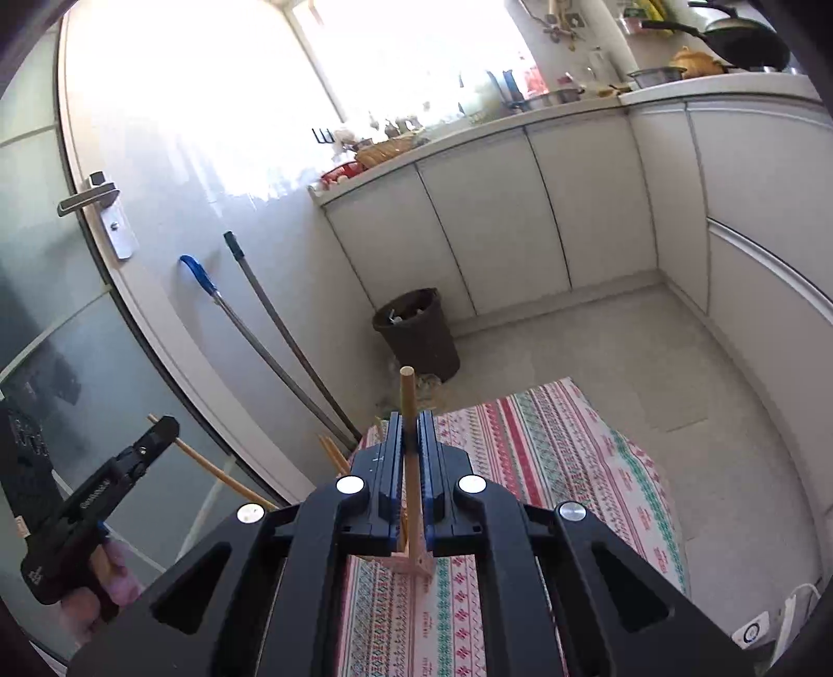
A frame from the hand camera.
[request] So which is further, the dull brown plastic bin located at x=419, y=334 or the woven patterned cloth located at x=547, y=453?
[reply] The dull brown plastic bin
[request] How far does the woven patterned cloth located at x=547, y=453 sit from the dull brown plastic bin located at x=419, y=334? Roughly is fine.
[reply] 654 mm
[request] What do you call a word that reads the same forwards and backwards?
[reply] A palindrome
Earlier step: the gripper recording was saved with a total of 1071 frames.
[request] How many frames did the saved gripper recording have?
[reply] The saved recording had 1071 frames.
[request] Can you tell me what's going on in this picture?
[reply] A black gripper holds a wooden stick above a patterned cloth in a kitchen with white cabinets, while a second gripper device is visible at the left holding another stick.
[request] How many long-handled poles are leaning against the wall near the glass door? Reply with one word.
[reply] Two
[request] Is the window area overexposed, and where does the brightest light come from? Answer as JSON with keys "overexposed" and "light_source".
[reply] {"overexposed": true, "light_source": "window"}
